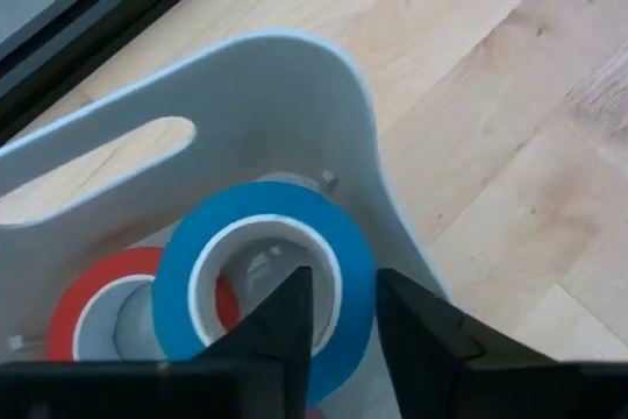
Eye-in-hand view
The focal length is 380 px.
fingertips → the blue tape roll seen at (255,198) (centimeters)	3.4
